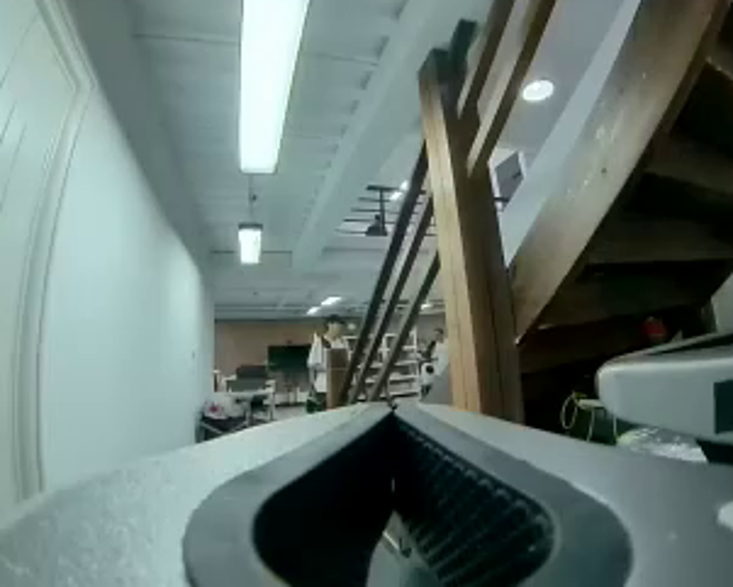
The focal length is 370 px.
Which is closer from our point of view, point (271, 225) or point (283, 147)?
point (283, 147)

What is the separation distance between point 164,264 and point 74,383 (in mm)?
1244

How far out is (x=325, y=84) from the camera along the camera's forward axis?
1.580m

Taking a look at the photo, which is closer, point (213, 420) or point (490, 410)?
point (490, 410)

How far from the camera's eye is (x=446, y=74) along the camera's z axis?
3.651ft

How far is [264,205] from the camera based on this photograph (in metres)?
3.013

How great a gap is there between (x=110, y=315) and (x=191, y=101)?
112.3 cm

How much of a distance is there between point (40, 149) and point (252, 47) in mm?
680

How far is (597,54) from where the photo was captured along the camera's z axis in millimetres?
1891

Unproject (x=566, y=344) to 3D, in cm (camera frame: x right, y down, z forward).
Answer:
(67.7, 19.1, 117.3)

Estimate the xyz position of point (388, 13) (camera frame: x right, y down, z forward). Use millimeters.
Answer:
(79, -1082, 1173)

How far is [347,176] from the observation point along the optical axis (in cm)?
208.9

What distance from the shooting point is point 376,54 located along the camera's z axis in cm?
139.7

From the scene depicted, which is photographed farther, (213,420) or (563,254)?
(213,420)

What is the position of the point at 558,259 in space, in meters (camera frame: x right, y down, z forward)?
(0.481, -0.075, 0.854)

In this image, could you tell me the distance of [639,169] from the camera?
0.645m

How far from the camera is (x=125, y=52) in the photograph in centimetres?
109.6

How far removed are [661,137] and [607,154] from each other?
124mm

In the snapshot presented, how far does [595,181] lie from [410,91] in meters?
0.926

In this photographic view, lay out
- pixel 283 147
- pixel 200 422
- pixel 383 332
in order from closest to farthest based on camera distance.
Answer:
pixel 383 332 < pixel 283 147 < pixel 200 422

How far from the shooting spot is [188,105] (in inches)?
65.65

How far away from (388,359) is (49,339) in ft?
4.359

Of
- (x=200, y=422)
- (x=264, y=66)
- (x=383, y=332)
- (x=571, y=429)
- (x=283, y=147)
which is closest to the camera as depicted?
(x=264, y=66)
